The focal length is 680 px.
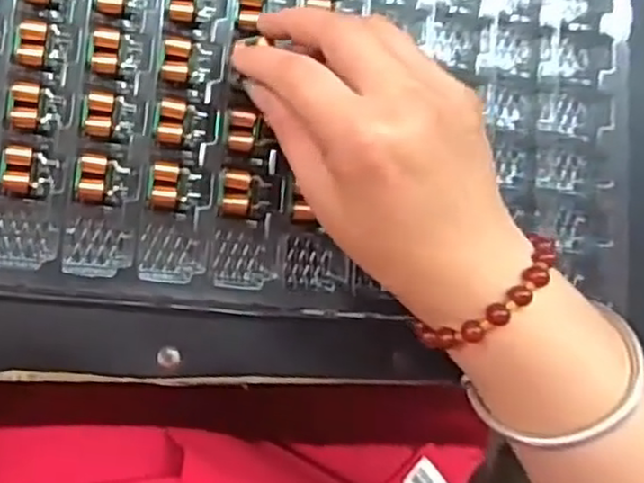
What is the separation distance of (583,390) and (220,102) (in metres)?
0.177

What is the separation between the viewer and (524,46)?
14.43 inches

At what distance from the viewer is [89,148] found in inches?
10.90

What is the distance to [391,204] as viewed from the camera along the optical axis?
0.251 meters

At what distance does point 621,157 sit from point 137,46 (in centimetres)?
23.9

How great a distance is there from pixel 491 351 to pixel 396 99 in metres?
0.115

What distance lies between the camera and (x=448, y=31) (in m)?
0.354

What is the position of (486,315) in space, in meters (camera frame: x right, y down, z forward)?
(0.055, 0.024, 0.277)

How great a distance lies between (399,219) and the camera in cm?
25.5

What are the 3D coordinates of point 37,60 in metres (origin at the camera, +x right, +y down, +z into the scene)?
(-0.122, -0.077, 0.267)

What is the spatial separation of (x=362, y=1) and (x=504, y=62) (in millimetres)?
88

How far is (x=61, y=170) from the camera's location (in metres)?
0.271

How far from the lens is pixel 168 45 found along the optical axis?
0.288m

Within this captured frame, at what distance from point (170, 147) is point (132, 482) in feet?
0.538

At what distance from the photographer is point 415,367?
34.4cm

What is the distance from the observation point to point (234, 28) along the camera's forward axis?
295 mm

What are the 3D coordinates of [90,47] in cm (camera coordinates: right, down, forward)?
(-10.0, -8.4, 27.4)
